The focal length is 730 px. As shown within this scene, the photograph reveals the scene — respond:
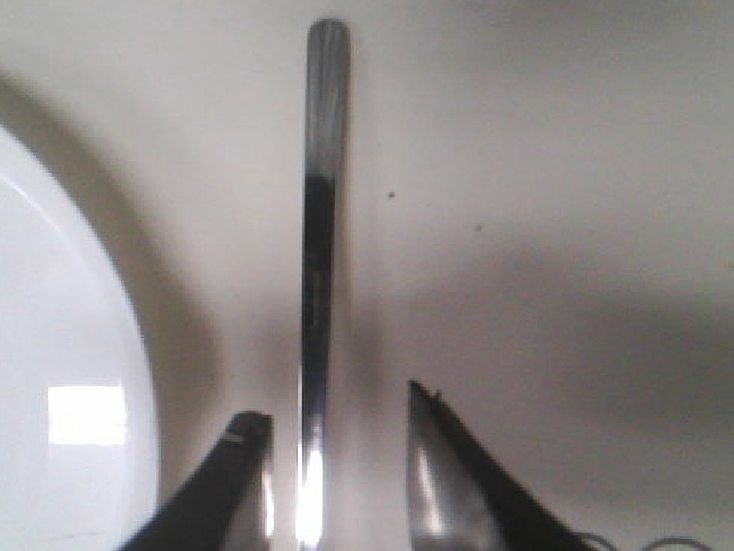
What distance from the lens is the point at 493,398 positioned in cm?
17.3

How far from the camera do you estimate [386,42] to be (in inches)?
6.63

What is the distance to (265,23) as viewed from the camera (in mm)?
169

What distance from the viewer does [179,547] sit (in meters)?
0.076

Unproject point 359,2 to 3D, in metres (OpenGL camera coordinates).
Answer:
(-0.002, 0.063, -0.168)

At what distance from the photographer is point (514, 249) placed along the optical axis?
0.170 metres

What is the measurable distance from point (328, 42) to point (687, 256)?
0.309 feet

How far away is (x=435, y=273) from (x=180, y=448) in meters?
0.075

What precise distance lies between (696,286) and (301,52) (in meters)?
0.104

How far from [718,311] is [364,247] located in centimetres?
8.0

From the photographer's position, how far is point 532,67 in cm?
16.7

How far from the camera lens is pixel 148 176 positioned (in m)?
0.172

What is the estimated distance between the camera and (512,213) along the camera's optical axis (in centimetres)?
17.0

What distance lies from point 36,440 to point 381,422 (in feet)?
0.276

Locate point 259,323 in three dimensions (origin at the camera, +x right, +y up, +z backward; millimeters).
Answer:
(-26, -12, -174)

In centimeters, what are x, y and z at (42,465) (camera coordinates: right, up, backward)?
(-7.9, -4.6, -17.6)

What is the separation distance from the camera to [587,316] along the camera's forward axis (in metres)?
0.170

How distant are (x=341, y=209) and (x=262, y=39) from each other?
0.143ft
